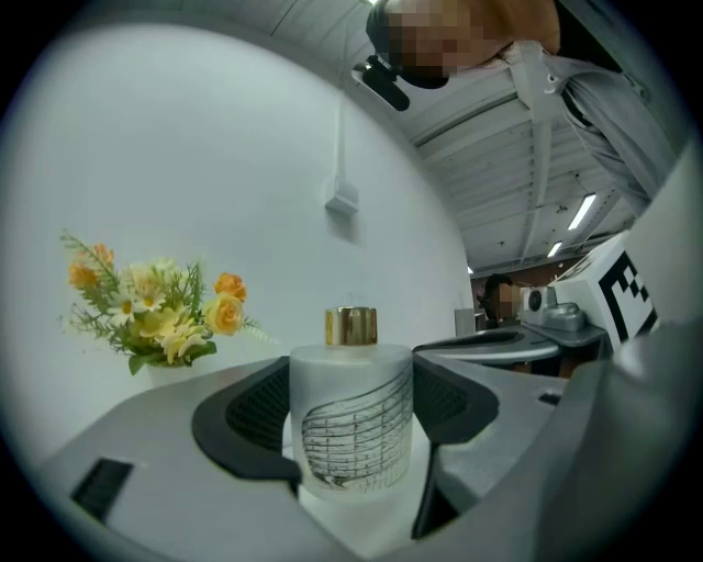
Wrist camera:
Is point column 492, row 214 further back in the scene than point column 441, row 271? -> Yes
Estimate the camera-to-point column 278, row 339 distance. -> Approx. 10.5 inches
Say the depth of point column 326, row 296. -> Approx. 13.7 inches
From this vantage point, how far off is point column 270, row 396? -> Approx. 2.4 inches
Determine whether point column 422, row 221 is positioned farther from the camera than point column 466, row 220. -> No
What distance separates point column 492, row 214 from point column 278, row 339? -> Approx. 122.4 inches
